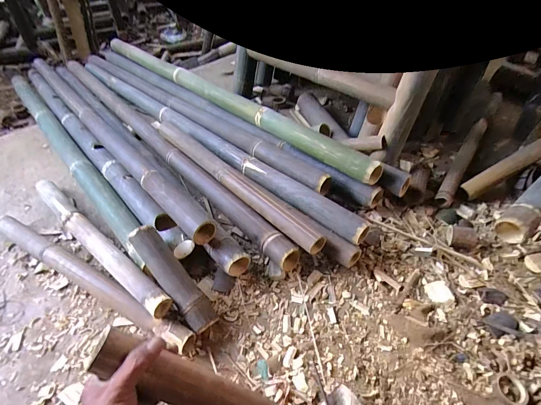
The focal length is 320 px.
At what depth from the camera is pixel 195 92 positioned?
1.186 metres

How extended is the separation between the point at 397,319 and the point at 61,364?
661 mm

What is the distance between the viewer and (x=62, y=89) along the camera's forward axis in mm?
1320

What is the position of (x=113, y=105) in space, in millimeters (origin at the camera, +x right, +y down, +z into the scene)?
(-615, -381, 1244)

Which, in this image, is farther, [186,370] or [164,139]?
[164,139]

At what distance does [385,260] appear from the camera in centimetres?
74.2

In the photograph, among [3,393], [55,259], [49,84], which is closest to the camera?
[3,393]

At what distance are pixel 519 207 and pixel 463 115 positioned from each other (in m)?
0.497

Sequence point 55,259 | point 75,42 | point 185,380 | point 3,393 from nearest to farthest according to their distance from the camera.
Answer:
point 185,380 < point 3,393 < point 55,259 < point 75,42

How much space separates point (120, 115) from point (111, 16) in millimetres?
1525

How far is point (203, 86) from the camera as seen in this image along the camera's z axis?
3.822ft

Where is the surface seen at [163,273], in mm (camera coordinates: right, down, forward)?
(-215, 143, 639)

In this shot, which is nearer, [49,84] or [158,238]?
[158,238]

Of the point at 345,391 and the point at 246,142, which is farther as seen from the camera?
the point at 246,142

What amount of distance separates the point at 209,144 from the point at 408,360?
2.428 ft

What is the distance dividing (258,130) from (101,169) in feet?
1.575

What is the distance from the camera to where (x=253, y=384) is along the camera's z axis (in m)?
0.580

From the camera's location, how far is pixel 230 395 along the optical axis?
41.1 centimetres

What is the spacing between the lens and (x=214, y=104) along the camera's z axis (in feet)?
3.692

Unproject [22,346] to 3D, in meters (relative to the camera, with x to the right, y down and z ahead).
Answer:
(-0.500, 0.290, 0.641)

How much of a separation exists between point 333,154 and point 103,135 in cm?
71.7

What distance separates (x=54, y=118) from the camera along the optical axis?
1145 millimetres

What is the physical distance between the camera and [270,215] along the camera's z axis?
741mm
